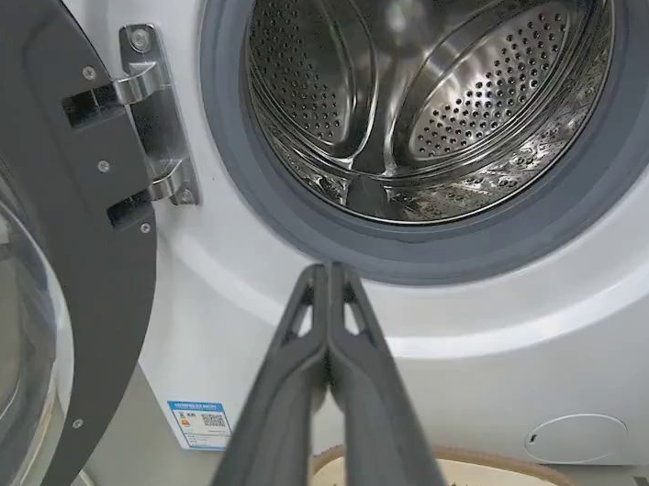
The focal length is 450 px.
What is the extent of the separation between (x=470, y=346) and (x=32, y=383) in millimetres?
364

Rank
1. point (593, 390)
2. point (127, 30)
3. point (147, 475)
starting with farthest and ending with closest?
point (147, 475), point (593, 390), point (127, 30)

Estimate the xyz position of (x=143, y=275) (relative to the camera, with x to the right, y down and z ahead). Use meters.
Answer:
(-0.140, 0.025, 0.346)

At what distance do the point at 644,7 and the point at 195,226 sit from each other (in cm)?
36.9

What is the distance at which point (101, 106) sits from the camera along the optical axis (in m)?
0.29

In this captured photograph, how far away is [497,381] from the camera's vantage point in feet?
1.49

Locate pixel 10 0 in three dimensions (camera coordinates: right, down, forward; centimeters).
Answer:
(-16.0, -12.4, 22.7)

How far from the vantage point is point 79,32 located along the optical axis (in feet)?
0.86

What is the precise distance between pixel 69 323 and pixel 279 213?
0.18 meters

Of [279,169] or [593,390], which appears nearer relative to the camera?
[279,169]

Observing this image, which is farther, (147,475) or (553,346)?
(147,475)

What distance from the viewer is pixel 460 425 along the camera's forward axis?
507 mm

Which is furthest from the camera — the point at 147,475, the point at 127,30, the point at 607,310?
the point at 147,475

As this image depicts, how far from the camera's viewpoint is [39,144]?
0.845ft

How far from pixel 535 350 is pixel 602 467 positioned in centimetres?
28.8

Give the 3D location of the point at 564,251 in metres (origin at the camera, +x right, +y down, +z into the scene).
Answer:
(0.206, 0.008, 0.379)

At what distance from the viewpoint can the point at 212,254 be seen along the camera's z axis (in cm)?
41.9

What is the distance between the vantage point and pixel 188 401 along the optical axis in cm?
53.2

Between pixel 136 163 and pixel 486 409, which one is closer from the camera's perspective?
pixel 136 163

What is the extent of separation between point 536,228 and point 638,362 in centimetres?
18.7

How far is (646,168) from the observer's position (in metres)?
0.33

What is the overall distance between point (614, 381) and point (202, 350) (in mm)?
427

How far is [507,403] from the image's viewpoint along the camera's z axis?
476 millimetres
